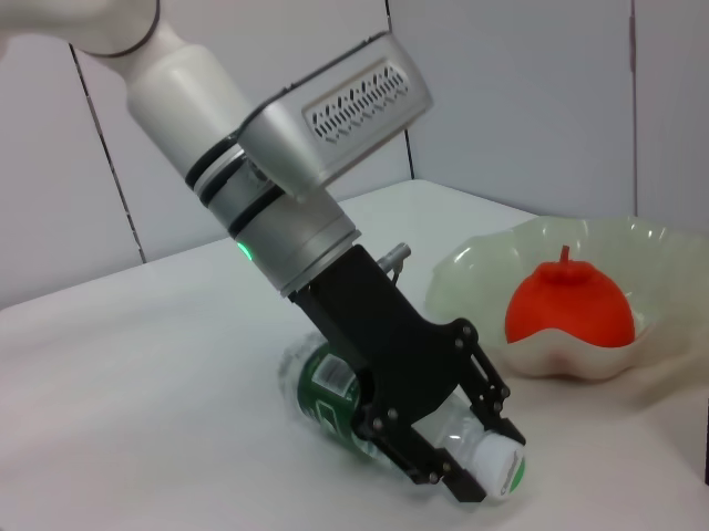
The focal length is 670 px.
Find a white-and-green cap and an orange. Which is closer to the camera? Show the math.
White-and-green cap: pixel (501, 468), depth ≈ 34.9 cm
Orange: pixel (569, 309), depth ≈ 46.4 cm
Comparison: 34.9 < 46.4
Closer to the camera: white-and-green cap
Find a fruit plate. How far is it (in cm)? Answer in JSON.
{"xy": [482, 276], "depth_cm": 58.6}
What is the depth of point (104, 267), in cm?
84.7
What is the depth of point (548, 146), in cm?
73.7
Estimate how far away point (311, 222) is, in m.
0.335
